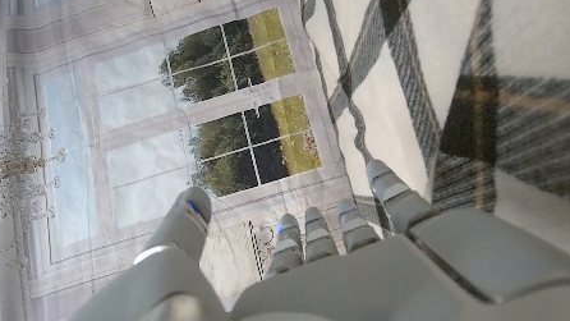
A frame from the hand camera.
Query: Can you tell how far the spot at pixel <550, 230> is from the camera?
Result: 0.111 m
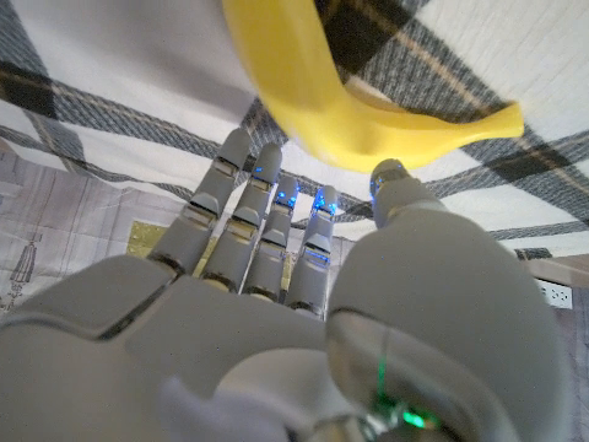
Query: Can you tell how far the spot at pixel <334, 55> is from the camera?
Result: 0.142 m
